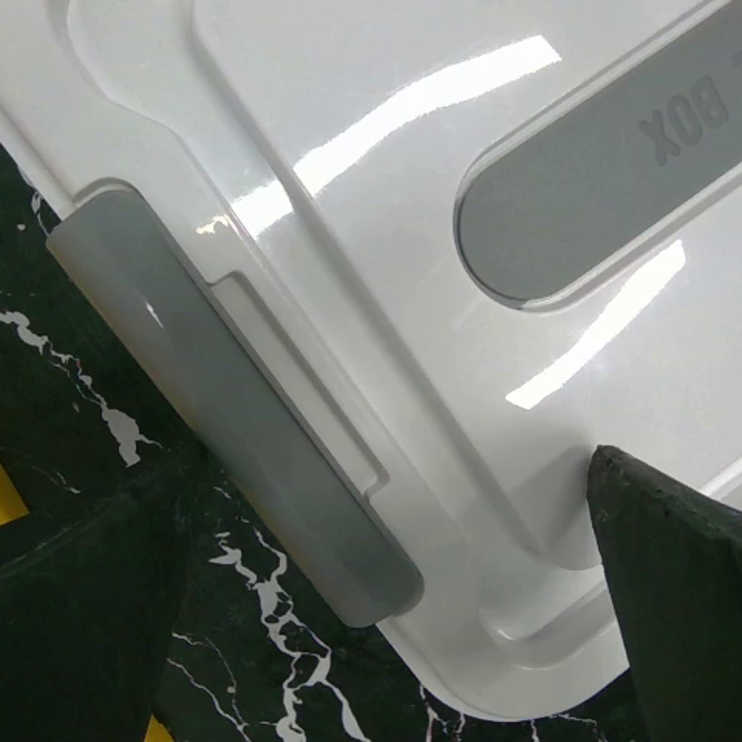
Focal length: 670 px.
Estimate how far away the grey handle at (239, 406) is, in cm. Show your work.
Actual span ≈ 10.7 cm
Endpoints: (81, 206), (401, 611)
Span in pixels = sqrt((401 - 81)^2 + (611 - 206)^2) = 516 px
Depth = focal length * actual span / span in pixels = 670 * 10.7 / 516 = 13.9 cm
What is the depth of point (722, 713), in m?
0.09
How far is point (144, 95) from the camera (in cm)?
13.2
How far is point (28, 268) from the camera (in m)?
0.26
